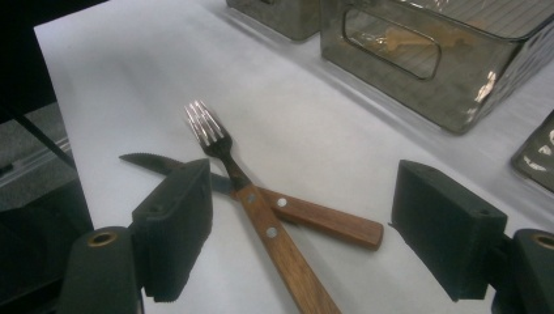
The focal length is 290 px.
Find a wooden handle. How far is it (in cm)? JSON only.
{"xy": [306, 289], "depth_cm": 13.6}
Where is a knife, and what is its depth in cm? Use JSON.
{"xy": [353, 229], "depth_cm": 16.4}
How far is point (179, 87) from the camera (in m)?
0.281
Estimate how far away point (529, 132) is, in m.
0.199
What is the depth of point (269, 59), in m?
0.290
